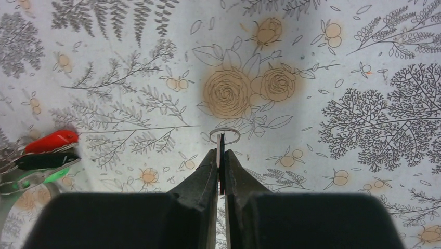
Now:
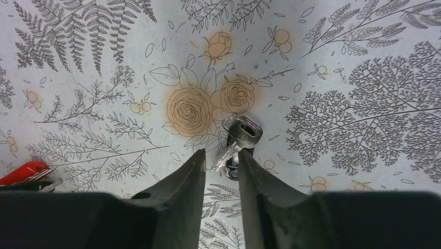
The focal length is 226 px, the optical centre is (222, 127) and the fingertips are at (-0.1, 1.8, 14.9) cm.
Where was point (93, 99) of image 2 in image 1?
[129, 70]
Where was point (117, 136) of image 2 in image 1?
[148, 110]
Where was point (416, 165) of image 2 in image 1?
[437, 169]
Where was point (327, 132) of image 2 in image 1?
[359, 129]
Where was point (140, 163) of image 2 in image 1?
[167, 139]
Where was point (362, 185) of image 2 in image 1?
[382, 182]
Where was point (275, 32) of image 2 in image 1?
[328, 26]
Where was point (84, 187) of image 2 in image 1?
[106, 157]
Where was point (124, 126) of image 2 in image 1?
[157, 101]
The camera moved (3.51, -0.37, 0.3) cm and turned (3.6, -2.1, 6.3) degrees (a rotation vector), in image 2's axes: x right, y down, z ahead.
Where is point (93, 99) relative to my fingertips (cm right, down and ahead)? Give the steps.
Same point in image 1: (129, 70)
Lens distortion: small
Without the rotation = (129, 70) rotated by (-3.6, 2.1, -6.3) degrees = (135, 95)
Disparity in x = 135 - 93 = 42 px
Pixels from centre = 135 - 222 = -87 px
Depth = (focal length * move right - pixels from centre * move ahead) / disparity = (226 * 3.51 - (-87) * 0.3) / 42 = (793.26 - (-26.1)) / 42 = 819.36 / 42 = 19.5 cm
Right of the camera = (x - centre x) * depth / focal length = (93 - 222) * 19.5 / 226 = -11.1 cm
Down from the camera = (y - centre y) * depth / focal length = (99 - 127) * 19.5 / 226 = -2.4 cm
From the fingertips = (right, down, depth) - fingertips = (-11.1, -2.4, 19.5) - (-0.1, 1.8, 14.9) = (-11.0, -4.2, 4.6) cm
Between the fingers? no
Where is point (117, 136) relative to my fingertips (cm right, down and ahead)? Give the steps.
Same point in image 1: (148, 110)
Lens distortion: small
Without the rotation = (148, 110) rotated by (-3.6, 2.1, -6.3) degrees = (157, 132)
Disparity in x = 157 - 117 = 40 px
Pixels from centre = 157 - 222 = -65 px
Depth = (focal length * move right - pixels from centre * move ahead) / disparity = (226 * 3.51 - (-65) * 0.3) / 40 = (793.26 - (-19.5)) / 40 = 812.76 / 40 = 20.3 cm
Right of the camera = (x - centre x) * depth / focal length = (117 - 222) * 20.3 / 226 = -9.4 cm
Down from the camera = (y - centre y) * depth / focal length = (136 - 127) * 20.3 / 226 = 0.8 cm
From the fingertips = (right, down, depth) - fingertips = (-9.4, 0.8, 20.3) - (-0.1, 1.8, 14.9) = (-9.3, -1.0, 5.4) cm
Between the fingers? no
